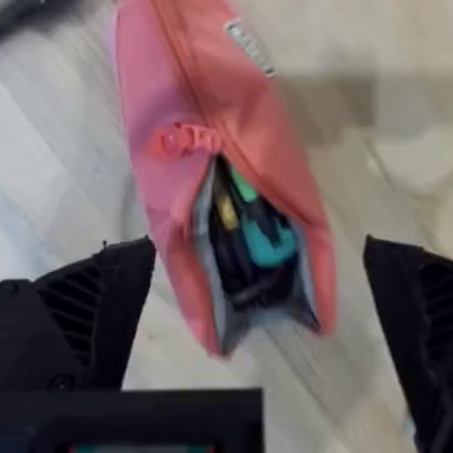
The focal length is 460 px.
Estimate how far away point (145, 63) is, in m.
0.224
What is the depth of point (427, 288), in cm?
14.3
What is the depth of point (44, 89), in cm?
30.0
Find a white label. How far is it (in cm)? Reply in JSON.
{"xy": [246, 42], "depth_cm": 25.5}
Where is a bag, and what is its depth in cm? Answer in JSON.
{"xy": [213, 142], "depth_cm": 21.8}
